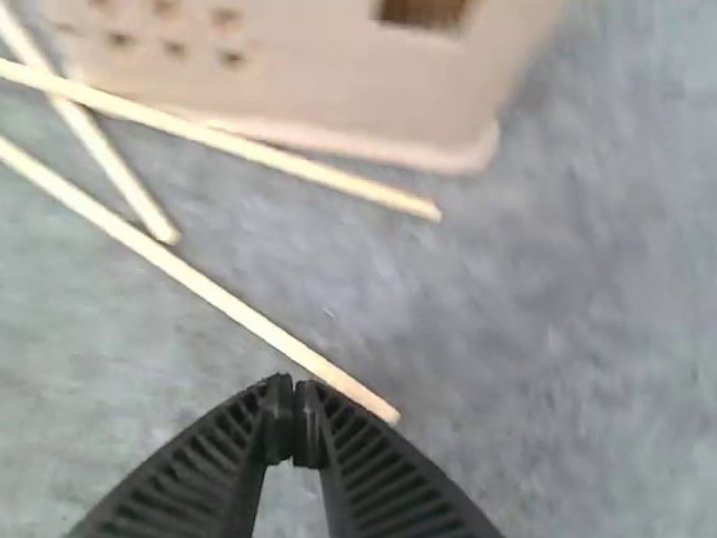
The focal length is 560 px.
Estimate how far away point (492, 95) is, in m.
0.157
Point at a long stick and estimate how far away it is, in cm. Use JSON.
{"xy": [99, 100], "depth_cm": 18.0}
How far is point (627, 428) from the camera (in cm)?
17.5
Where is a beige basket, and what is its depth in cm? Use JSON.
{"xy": [403, 81], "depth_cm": 15.5}
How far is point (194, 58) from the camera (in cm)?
15.7
